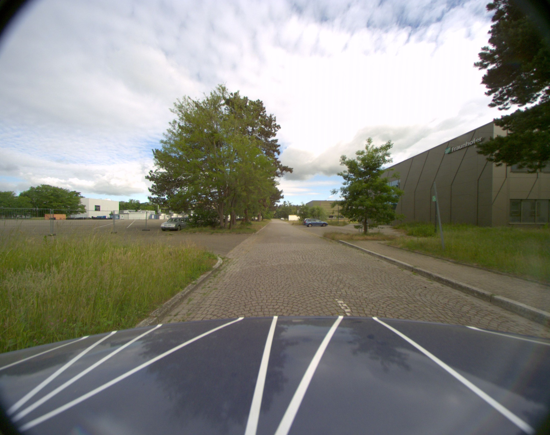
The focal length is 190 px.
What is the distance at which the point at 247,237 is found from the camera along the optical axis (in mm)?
16610

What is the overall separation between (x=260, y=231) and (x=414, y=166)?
23.2 m

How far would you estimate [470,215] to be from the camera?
62.6 ft

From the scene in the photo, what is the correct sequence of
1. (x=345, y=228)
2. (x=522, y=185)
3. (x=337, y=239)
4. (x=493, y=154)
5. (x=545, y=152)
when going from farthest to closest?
(x=345, y=228), (x=522, y=185), (x=337, y=239), (x=493, y=154), (x=545, y=152)

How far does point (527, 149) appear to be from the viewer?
753 cm

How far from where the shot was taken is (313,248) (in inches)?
410

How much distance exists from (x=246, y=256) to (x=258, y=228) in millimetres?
16632

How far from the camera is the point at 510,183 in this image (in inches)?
674

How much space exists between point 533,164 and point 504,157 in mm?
937

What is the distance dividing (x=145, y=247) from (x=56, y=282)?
4.79 meters

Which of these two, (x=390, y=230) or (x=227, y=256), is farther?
(x=390, y=230)

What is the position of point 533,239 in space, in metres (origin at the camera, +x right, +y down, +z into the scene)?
(16.56, 1.24, 12.39)

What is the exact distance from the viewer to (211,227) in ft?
64.1

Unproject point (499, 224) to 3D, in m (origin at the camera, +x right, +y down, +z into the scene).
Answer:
(19.79, 0.45, 17.12)

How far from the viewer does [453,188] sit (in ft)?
68.5

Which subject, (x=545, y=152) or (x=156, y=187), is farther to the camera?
(x=156, y=187)

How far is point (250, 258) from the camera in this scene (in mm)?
8033

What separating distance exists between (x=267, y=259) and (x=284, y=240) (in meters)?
6.01

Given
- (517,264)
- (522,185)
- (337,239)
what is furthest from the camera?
(522,185)

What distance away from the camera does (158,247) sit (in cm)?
619

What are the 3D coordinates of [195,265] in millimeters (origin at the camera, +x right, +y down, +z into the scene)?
(-2297, 1305, 5478)

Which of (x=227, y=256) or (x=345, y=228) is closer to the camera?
(x=227, y=256)

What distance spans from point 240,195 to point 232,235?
4.09 metres
